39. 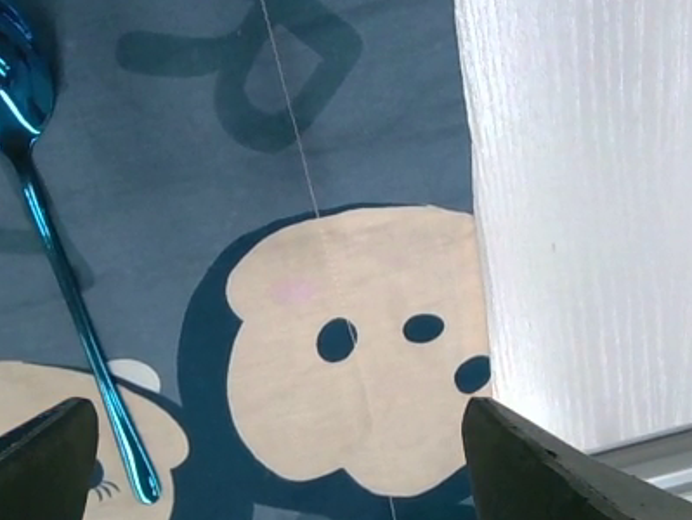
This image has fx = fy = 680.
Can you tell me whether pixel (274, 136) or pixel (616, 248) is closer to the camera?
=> Pixel (274, 136)
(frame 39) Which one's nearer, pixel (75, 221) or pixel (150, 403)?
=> Pixel (75, 221)
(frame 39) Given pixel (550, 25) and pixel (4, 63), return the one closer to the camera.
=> Pixel (4, 63)
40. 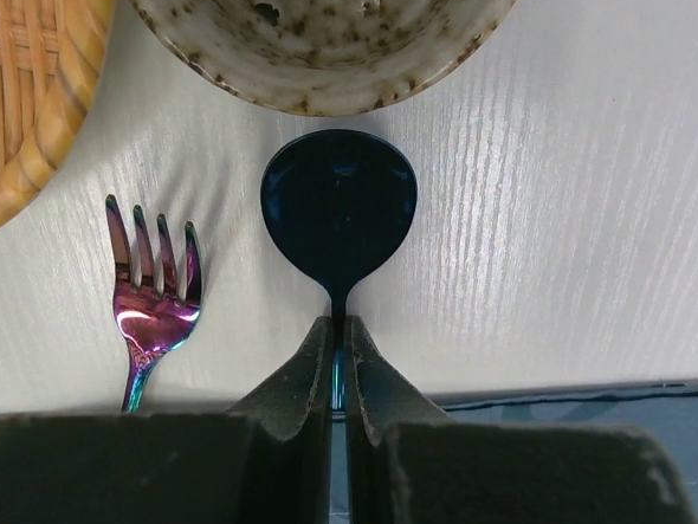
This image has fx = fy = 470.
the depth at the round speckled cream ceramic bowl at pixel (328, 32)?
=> 107 millimeters
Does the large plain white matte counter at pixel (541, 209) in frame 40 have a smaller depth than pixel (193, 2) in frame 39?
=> Yes
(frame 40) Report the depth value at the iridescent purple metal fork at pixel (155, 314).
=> 144 millimeters
